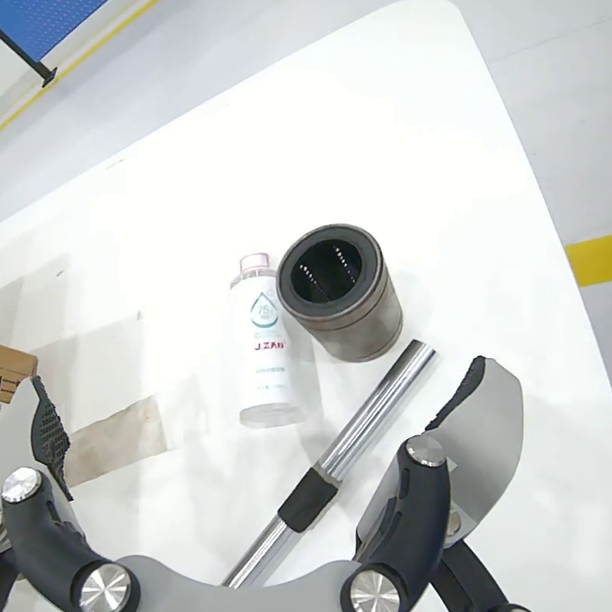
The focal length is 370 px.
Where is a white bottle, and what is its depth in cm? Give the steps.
Pixel: (269, 404)
Opposite edges: (236, 346), (287, 335)
Span in pixels = sqrt((287 - 236)^2 + (346 - 335)^2) = 52 px
Actual span ≈ 3.1 cm
Depth = focal length * actual span / span in pixels = 370 * 3.1 / 52 = 22.1 cm
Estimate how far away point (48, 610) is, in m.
0.282
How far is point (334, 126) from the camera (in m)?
0.295
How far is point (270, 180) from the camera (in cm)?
31.2
